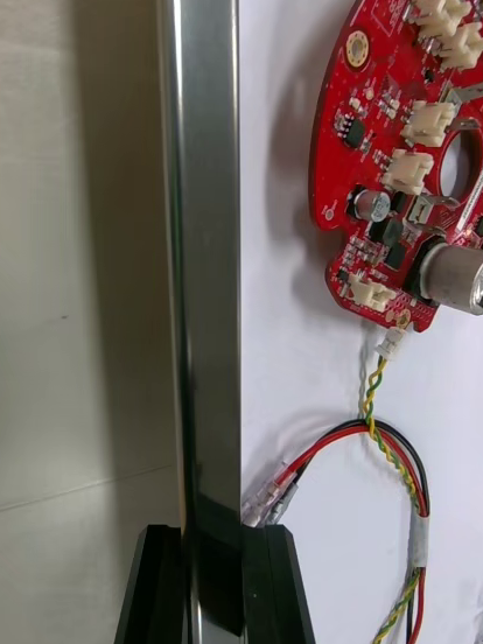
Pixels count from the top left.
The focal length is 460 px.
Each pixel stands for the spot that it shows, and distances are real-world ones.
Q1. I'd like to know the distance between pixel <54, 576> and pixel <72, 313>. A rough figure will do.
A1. 8 centimetres

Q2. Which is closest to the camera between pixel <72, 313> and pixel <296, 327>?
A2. Pixel <72, 313>

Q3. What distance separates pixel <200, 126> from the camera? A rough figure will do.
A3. 7 centimetres

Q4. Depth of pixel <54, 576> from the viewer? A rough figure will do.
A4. 13 centimetres

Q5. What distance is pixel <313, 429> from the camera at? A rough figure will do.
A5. 17 centimetres

